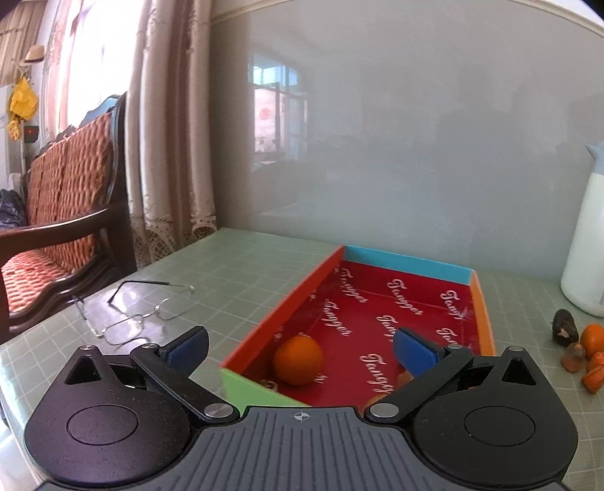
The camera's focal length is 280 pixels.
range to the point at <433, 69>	0.380 m
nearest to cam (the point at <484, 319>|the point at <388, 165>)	The point at <484, 319>
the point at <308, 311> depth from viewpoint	0.285 m
